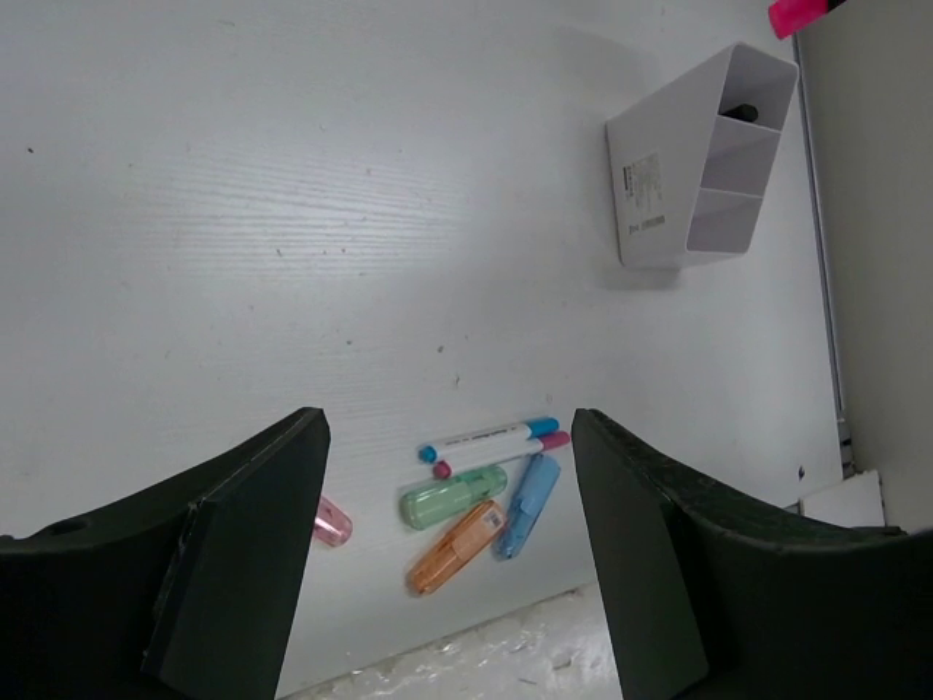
1. Moving forward 4 cm along where it's aimed, does the hand stay short of the orange marker at column 471, row 535?
Yes.
2. How much more must the gripper move forward for its fingers to be level with the blue marker at column 540, row 480 in centimeters?
12.4 cm in the pointing direction.
3. The blue marker at column 540, row 480: left or right of the hand?
Hmm, right.
